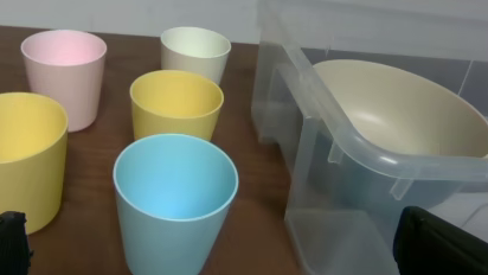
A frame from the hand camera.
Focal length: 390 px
Question: Which way should the wrist shift in the image, left or right, to go from hovering above the ribbed yellow cup at (5,133) to hovering above the blue cup at (175,174)?
Answer: Right.

Question: If the blue cup at (175,174) is dragged toward the ribbed yellow cup at (5,133), which side of the blue cup at (175,174) trails, left or right?
Answer: Right.

